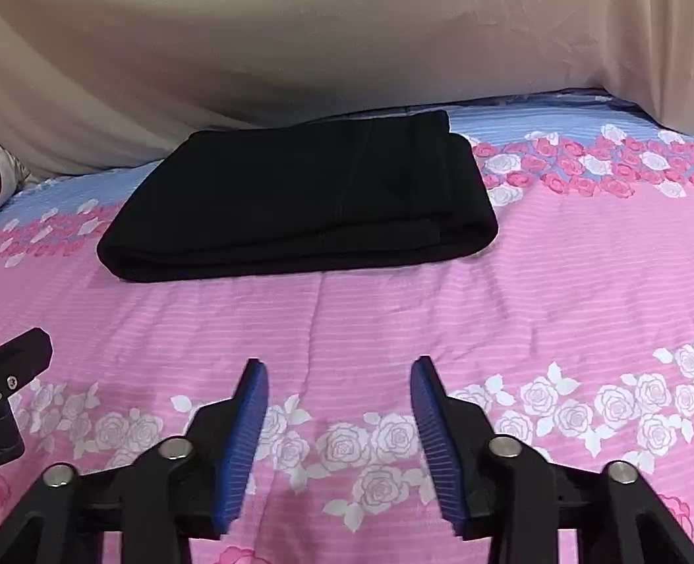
* **camera range to pixel (316, 460):** 186 millimeters.
* **estimated 3D distance, pixel (638, 164) to pixel (475, 389):** 335 millimeters.
* **deeper of pixel (475, 389) and pixel (520, 221):** Pixel (520, 221).
* **larger camera distance pixel (26, 176) or pixel (572, 165):** Pixel (26, 176).
* **distance camera to pixel (369, 113):** 466 millimeters.
